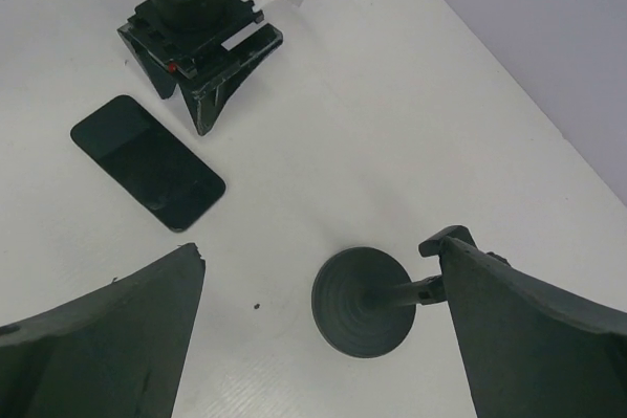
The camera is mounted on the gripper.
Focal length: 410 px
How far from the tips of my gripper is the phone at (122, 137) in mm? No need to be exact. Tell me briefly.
About 326 mm.
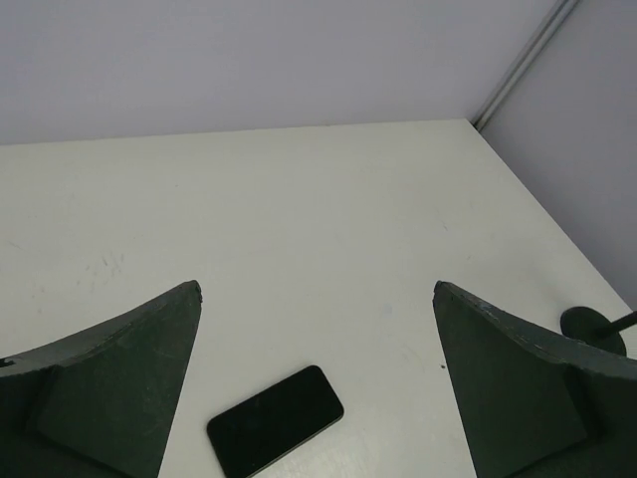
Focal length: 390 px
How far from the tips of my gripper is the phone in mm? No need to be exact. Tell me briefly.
About 331 mm.
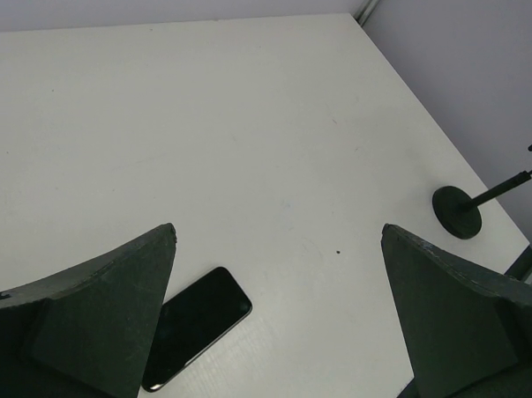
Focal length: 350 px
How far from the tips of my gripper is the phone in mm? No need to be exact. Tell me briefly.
About 299 mm.
